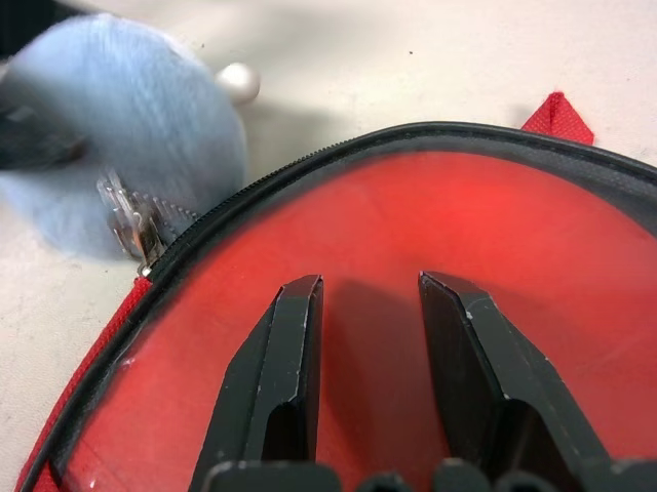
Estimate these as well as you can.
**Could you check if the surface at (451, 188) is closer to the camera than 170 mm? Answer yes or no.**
yes

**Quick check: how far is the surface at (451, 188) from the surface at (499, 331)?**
63 mm

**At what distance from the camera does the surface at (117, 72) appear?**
103 mm

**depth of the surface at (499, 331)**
69 mm

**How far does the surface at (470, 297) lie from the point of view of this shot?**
77 mm

